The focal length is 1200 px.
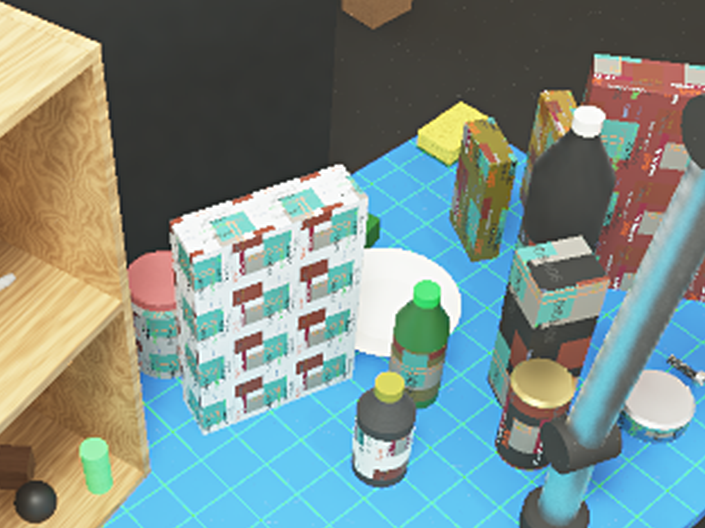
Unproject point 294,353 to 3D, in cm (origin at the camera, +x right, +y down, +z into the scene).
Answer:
(-6.4, 9.8, 131.9)

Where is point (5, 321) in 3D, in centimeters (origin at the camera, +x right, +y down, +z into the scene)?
(-31.3, 5.1, 106.3)

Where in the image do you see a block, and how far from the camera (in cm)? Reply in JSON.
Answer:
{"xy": [14, 465], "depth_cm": 123.9}

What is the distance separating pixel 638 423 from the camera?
1350mm

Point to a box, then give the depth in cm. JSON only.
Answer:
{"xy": [482, 188], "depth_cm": 146.9}

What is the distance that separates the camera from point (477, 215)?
4.920 feet

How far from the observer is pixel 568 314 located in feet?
4.137

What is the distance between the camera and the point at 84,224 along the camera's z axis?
3.412 ft

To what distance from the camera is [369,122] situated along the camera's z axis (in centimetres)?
282.1

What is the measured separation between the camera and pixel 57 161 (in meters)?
1.002

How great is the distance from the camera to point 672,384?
1385 mm

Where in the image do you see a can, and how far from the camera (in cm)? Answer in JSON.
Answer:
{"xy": [658, 409], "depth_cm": 135.9}

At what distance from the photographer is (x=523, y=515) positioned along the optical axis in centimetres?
125.8

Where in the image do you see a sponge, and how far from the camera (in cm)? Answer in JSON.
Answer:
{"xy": [446, 134], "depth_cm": 167.8}
